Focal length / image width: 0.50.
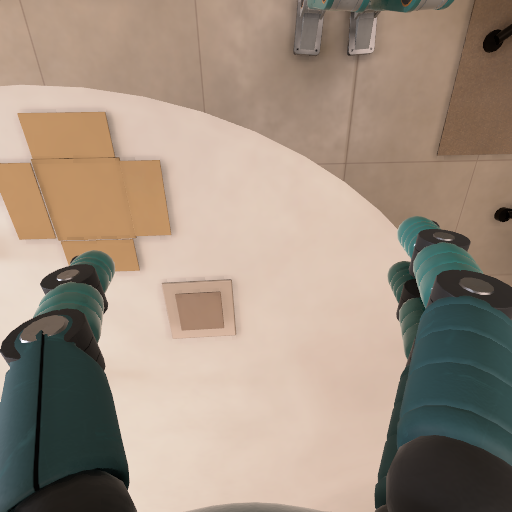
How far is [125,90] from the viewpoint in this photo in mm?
1041

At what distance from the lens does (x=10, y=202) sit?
1.376ft

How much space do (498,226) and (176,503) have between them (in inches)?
70.39

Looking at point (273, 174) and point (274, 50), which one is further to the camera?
point (274, 50)

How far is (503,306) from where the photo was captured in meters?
0.062

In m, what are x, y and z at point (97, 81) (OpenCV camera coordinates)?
(-0.605, -0.666, 1.025)

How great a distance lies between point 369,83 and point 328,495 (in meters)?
1.459

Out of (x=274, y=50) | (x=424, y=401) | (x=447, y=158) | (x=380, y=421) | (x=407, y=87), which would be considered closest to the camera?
(x=424, y=401)

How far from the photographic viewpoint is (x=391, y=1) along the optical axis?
0.703 meters

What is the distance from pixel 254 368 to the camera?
594 millimetres

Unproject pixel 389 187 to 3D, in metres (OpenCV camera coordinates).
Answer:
(0.617, -0.317, 1.241)

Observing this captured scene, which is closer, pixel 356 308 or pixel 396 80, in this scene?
pixel 356 308

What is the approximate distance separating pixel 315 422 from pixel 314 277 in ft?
1.378

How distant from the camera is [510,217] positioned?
1277 mm

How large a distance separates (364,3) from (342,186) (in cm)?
50.4

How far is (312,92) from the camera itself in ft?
3.513

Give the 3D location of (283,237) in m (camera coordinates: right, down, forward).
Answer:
(0.048, -0.032, 0.469)

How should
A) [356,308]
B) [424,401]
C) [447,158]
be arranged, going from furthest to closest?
[447,158] → [356,308] → [424,401]

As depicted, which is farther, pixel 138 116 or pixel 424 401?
pixel 138 116

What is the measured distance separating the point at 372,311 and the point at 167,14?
3.895 ft

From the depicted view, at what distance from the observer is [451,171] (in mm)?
1223

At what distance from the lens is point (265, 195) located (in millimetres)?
438

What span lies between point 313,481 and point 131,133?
994mm
